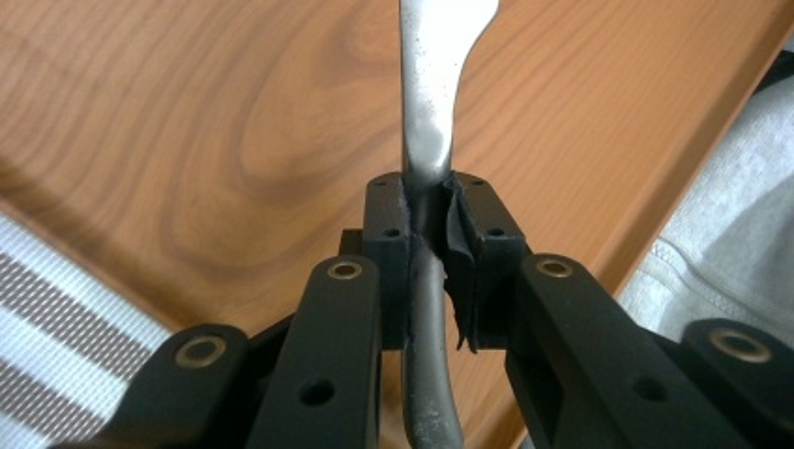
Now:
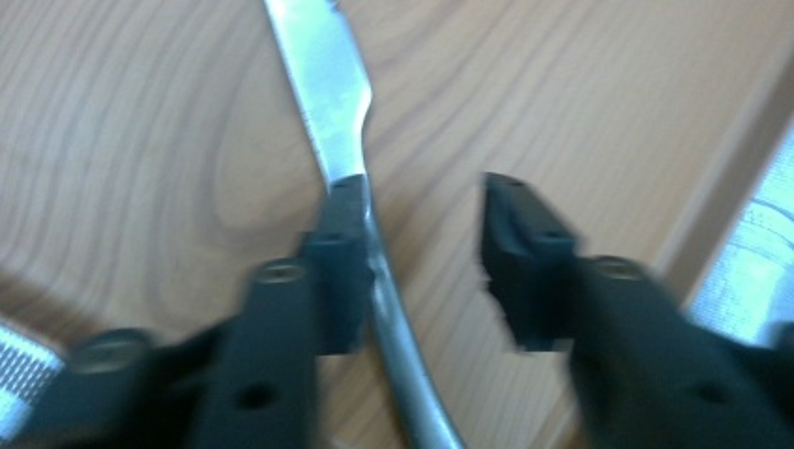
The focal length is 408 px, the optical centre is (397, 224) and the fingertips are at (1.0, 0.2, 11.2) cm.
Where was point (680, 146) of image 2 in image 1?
[618, 180]
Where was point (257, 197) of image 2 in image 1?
[281, 153]
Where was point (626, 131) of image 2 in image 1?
[581, 161]
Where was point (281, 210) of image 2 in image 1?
[300, 169]
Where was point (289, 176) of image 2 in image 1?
[312, 141]
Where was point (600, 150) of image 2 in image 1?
[560, 172]
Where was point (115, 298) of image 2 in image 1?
[128, 221]
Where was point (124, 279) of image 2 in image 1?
[141, 205]
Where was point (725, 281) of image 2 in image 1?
[632, 299]
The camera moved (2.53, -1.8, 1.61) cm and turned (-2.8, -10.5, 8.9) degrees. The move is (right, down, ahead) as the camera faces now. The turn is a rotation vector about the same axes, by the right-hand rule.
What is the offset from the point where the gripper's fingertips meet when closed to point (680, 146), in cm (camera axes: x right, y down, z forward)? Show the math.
In image 1: (618, 180)
Lens distortion: small
With the camera's turn undone = (618, 180) rotated by (2.8, 10.5, -8.9) degrees = (716, 108)
Shift in y = 108 − 146 = -38 px
Pixels from centre = 108 − 224 = -116 px
Depth = (focal length × move down − pixels from centre × move ahead) ÷ shift = (408 × (-1.8) − (-116) × 1.61) ÷ (-38) = (-734.4 − (-186.76)) ÷ (-38) = -547.64 ÷ (-38) = 14.4 cm
Right of the camera = (x − centre x) × depth ÷ focal length = (680 − 397) × 14.4 ÷ 408 = 10.0 cm
Down from the camera = (y − centre y) × depth ÷ focal length = (146 − 224) × 14.4 ÷ 408 = -2.8 cm
Offset = (right, down, depth) − fingertips = (10.0, -2.8, 14.4) − (1.0, 0.2, 11.2) = (9.0, -3.0, 3.2) cm
If I closed now, would that point be between the fingertips? no
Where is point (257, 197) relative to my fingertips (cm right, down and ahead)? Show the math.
In image 1: (281, 153)
Lens distortion: small
With the camera's turn undone = (281, 153) rotated by (2.8, 10.5, -8.9) degrees = (347, 148)
Shift in x = 347 − 257 = 90 px
Pixels from centre = 347 − 397 = -50 px
Depth = (focal length × move right − pixels from centre × move ahead) ÷ shift = (408 × 2.53 − (-50) × 1.61) ÷ 90 = (1032.24 − (-80.5)) ÷ 90 = 1112.74 ÷ 90 = 12.4 cm
Right of the camera = (x − centre x) × depth ÷ focal length = (257 − 397) × 12.4 ÷ 408 = -4.3 cm
Down from the camera = (y − centre y) × depth ÷ focal length = (197 − 224) × 12.4 ÷ 408 = -0.8 cm
Offset = (right, down, depth) − fingertips = (-4.3, -0.8, 12.4) − (1.0, 0.2, 11.2) = (-5.3, -1.0, 1.2) cm
If I closed now, would that point be between the fingertips? no
